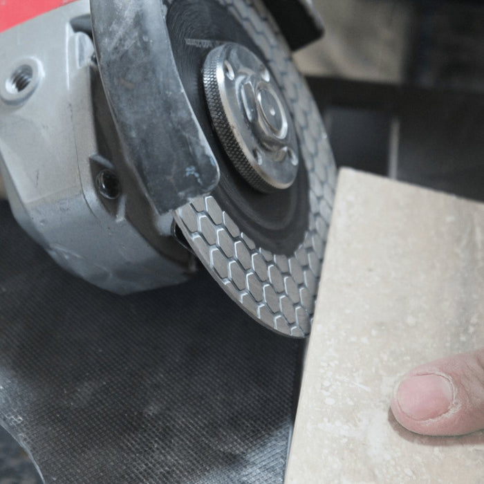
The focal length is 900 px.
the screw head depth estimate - 24.0cm
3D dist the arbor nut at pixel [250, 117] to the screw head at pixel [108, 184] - 4.3cm
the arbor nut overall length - 4.3cm
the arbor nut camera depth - 24.6cm
